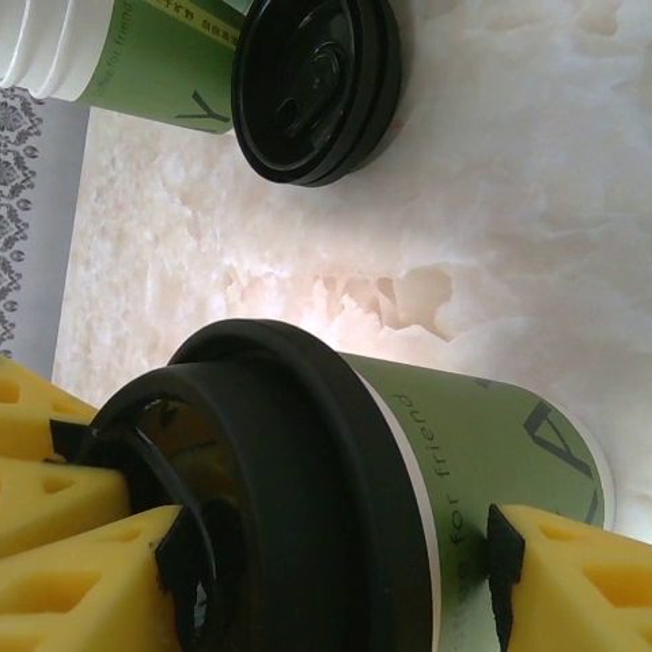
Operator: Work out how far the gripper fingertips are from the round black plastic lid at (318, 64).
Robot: about 20.9cm
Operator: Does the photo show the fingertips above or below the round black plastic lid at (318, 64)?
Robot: below
